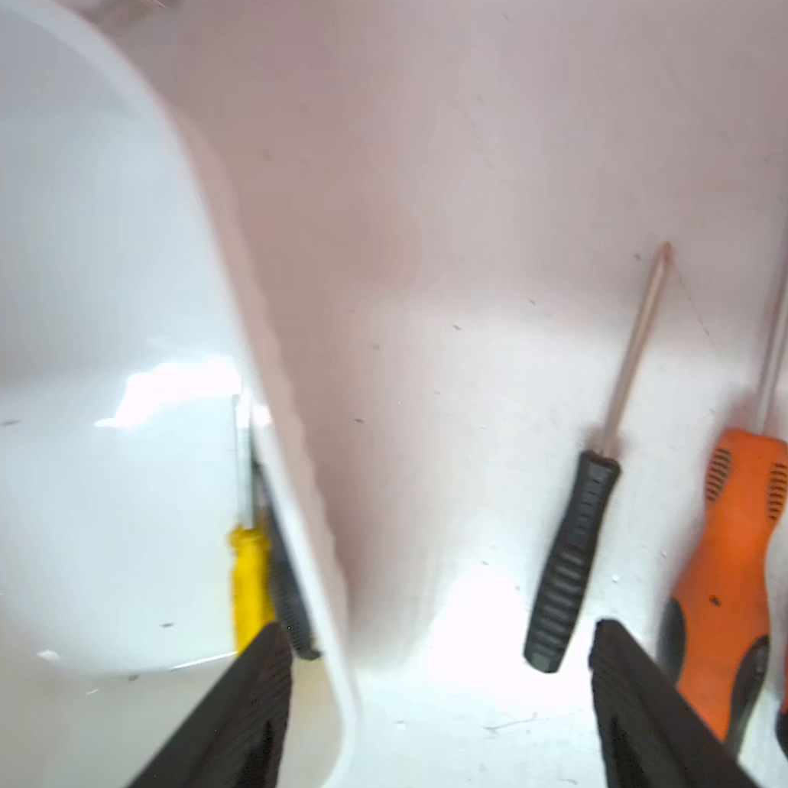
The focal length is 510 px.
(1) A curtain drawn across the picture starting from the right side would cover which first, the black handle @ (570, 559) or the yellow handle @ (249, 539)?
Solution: The black handle
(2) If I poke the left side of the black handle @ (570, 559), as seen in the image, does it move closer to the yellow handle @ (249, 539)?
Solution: No
